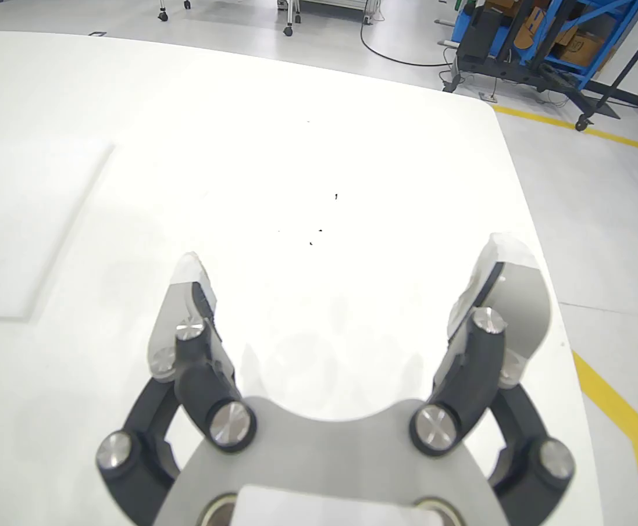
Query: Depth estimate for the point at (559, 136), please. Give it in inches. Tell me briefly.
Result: Depth: 64 inches.
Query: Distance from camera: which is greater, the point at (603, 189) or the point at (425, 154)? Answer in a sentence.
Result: The point at (603, 189) is further away.
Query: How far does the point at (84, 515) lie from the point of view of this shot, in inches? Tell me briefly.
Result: Close to 6 inches.
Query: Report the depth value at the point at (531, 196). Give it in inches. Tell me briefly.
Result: About 50 inches from the camera.
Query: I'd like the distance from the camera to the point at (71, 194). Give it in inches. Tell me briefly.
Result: 10 inches from the camera.
